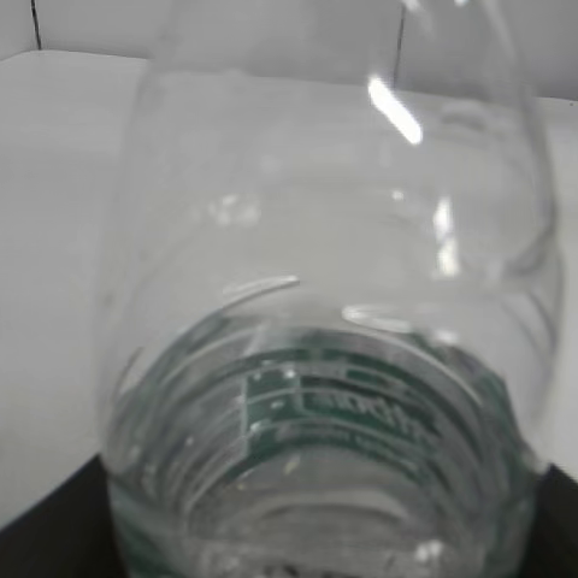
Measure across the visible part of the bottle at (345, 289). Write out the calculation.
Real size ≈ 23.2 cm
Edge pixels: (100, 289), (560, 289)
Apparent size = 560 − 100 = 460 px
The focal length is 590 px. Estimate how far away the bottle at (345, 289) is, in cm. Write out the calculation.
Distance = focal length × real size ÷ apparent size = 590 × 23.2 ÷ 460 = 29.8 cm
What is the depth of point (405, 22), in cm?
63.8
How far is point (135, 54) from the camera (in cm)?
70.2
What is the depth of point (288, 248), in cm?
32.7
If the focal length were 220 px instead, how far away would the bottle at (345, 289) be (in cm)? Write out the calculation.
Distance = focal length × real size ÷ apparent size = 220 × 23.2 ÷ 460 = 11.1 cm
